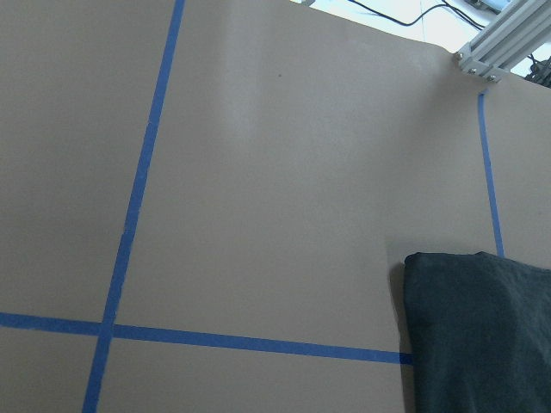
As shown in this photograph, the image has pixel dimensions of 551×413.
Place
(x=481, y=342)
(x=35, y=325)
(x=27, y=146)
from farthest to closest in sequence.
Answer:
(x=481, y=342) → (x=27, y=146) → (x=35, y=325)

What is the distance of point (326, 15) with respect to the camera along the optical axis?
500 mm

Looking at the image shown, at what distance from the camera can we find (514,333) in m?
0.394

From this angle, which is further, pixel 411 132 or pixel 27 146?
pixel 411 132

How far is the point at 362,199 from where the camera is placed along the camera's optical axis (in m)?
0.424

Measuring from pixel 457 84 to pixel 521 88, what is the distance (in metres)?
0.117

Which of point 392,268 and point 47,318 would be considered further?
point 392,268

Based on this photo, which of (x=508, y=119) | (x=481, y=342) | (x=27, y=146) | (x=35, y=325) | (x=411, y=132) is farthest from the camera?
(x=508, y=119)

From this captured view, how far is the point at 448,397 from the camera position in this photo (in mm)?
366

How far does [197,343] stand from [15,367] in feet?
0.425

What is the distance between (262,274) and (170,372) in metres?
0.110

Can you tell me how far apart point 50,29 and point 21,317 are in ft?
0.876

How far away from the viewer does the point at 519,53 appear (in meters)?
0.504

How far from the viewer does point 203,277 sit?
346 mm

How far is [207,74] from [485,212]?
1.158 ft

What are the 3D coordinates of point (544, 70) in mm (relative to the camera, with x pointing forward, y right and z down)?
(712, 480, -248)

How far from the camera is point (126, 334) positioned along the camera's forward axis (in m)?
0.313

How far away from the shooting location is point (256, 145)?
0.406 metres

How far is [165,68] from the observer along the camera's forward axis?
40.4 centimetres

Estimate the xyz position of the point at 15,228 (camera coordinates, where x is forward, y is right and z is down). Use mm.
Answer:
(314, -205, 15)

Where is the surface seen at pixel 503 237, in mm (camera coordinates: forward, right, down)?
(467, 265, 33)

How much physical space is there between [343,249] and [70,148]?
26.8 cm

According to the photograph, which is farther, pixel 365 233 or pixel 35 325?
pixel 365 233
